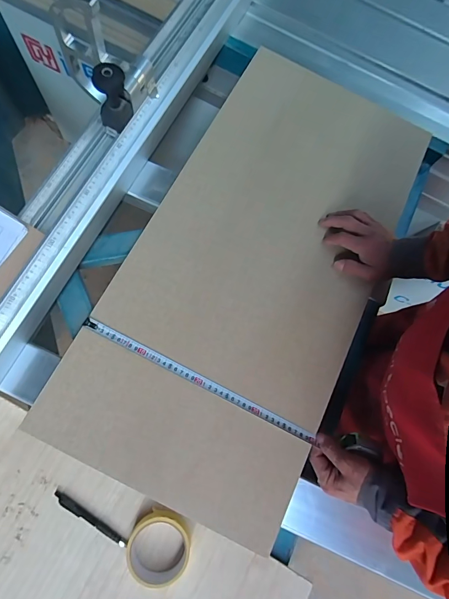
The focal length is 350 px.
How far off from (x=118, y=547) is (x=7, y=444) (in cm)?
22.9

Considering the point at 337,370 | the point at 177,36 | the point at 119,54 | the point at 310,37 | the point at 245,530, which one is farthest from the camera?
the point at 119,54

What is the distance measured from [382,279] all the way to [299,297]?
15.4cm

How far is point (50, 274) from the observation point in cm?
51.7

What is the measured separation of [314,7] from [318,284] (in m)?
0.661

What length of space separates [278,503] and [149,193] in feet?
1.801

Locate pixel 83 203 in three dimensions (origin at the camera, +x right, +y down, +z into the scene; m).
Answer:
(-0.222, -0.150, 0.544)

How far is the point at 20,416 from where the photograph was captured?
0.544m

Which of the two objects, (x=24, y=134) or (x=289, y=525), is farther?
(x=24, y=134)

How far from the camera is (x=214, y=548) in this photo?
52.0cm

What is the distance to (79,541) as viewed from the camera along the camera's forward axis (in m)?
0.515

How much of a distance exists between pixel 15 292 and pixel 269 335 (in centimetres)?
38.6

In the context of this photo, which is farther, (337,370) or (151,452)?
(337,370)

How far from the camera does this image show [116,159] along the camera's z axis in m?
0.567

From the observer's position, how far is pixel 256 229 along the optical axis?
616 mm

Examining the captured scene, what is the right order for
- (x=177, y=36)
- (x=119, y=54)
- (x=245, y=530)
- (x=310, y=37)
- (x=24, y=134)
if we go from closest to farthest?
(x=245, y=530) < (x=177, y=36) < (x=310, y=37) < (x=119, y=54) < (x=24, y=134)

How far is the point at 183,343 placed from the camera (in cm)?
55.1

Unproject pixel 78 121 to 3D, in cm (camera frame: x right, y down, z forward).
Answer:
(-58.7, -71.3, 139.0)

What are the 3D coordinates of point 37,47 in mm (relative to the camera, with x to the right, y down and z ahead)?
(-580, -780, 1074)

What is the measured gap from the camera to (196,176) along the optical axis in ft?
2.035

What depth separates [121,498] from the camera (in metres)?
0.537

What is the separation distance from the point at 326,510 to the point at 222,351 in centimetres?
29.0

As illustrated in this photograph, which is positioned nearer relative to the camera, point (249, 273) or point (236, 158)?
point (249, 273)
